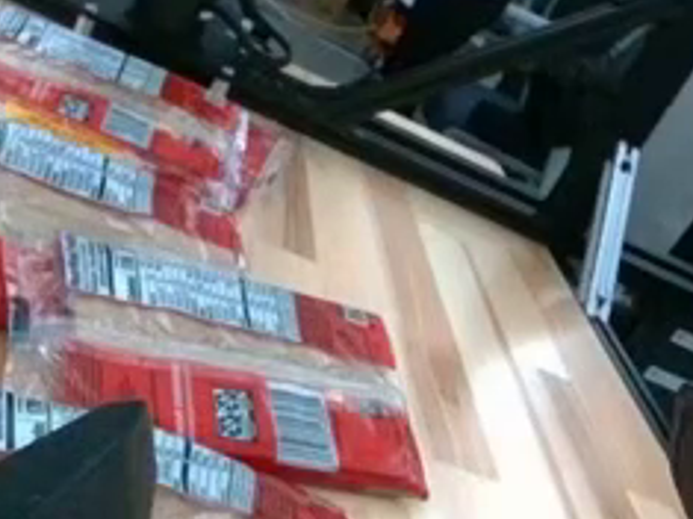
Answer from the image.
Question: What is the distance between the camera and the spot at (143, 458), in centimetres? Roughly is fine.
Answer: Its depth is about 10 centimetres.

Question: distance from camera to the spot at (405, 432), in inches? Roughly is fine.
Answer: About 16 inches.

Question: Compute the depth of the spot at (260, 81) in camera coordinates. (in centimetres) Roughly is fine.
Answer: 73 centimetres.

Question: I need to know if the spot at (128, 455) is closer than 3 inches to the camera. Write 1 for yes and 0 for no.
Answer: 0

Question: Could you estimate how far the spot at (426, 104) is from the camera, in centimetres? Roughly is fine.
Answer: Somewhere near 82 centimetres.

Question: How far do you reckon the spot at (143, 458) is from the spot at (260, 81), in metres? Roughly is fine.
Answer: That's roughly 0.65 metres.

